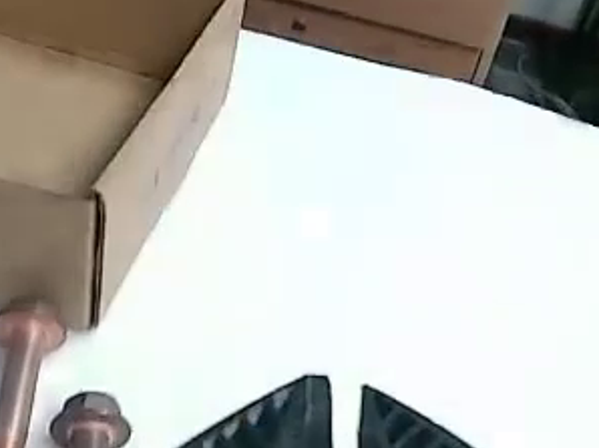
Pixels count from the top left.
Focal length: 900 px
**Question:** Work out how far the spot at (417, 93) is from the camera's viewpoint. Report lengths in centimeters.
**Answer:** 44.2 cm

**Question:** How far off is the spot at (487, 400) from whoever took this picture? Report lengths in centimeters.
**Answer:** 29.1 cm

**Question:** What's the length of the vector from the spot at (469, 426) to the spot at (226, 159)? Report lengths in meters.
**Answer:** 0.153 m

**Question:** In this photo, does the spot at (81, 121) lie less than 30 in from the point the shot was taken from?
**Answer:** yes

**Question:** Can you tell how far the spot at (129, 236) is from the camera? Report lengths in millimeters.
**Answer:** 293 mm

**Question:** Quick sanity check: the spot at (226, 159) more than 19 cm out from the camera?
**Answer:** yes

